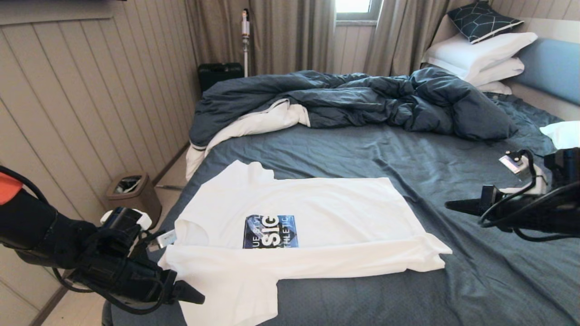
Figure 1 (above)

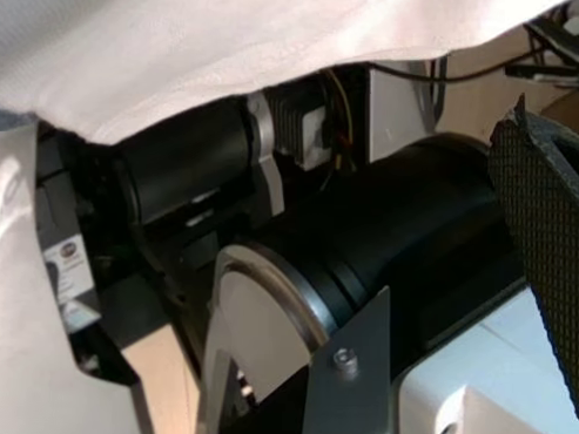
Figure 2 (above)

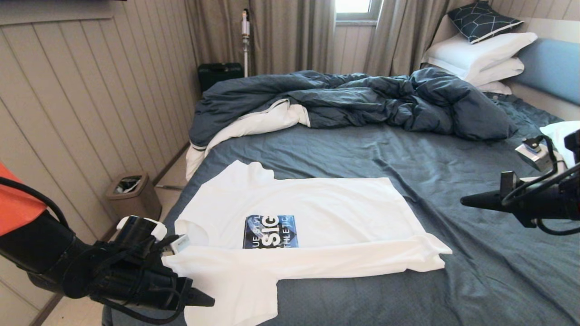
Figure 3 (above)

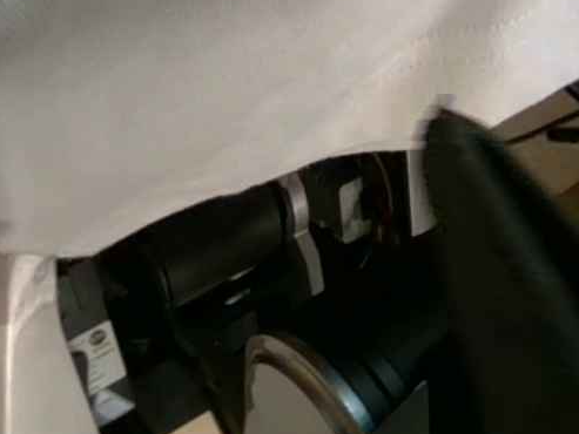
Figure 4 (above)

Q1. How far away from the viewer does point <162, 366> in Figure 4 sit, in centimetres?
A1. It's 67.1 cm away.

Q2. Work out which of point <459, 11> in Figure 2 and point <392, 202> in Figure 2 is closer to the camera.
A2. Point <459, 11> in Figure 2, it seems.

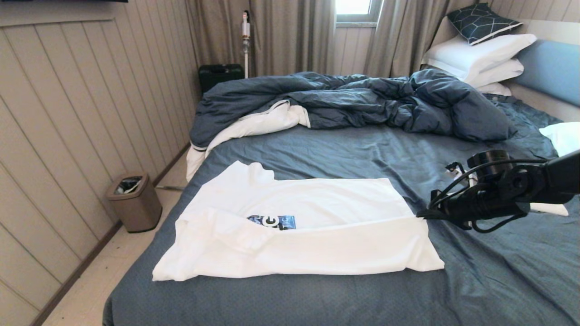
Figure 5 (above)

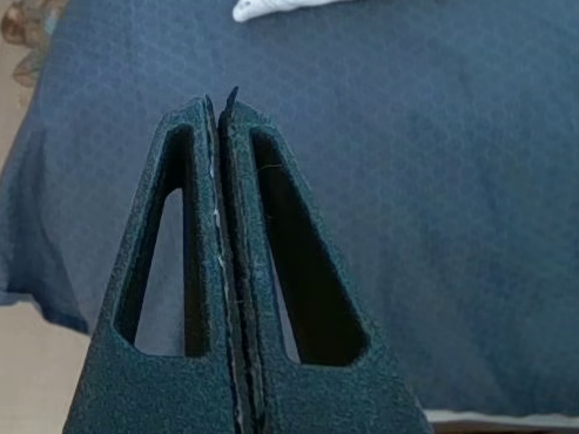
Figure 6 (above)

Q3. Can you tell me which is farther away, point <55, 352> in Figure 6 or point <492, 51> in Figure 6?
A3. Point <55, 352> in Figure 6, by depth.

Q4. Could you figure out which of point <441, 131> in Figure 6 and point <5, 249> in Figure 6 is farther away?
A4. Point <5, 249> in Figure 6 is further away.

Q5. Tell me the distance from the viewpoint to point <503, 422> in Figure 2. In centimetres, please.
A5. Close to 33.8 cm.

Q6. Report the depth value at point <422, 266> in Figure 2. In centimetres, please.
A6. It's 40.4 cm away.

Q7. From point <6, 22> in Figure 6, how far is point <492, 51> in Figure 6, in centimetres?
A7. Estimated: 120.2 cm.

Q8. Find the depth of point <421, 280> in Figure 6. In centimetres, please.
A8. The depth is 42.5 cm.

